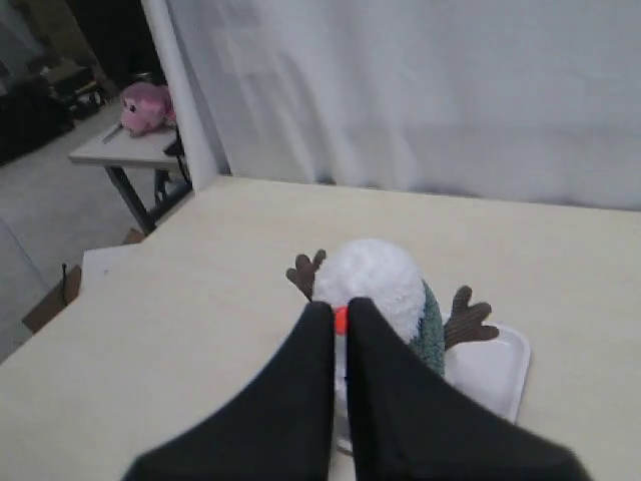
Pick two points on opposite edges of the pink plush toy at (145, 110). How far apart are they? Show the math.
Actual size ~ 12.3 cm
Edges: (139, 83), (151, 131)
Size in the image = sqrt((151 - 139)**2 + (131 - 83)**2) = 49 px
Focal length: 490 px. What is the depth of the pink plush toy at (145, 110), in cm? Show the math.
Distance from the camera = focal length * actual size / size in the image = 490 * 12.3 / 49 = 123.0 cm
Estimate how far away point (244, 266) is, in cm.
76.8
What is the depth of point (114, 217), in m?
2.558
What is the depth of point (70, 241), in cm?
248.1
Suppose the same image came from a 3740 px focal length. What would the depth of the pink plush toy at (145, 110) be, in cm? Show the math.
Distance from the camera = focal length * actual size / size in the image = 3740 * 12.3 / 49 = 938.8 cm
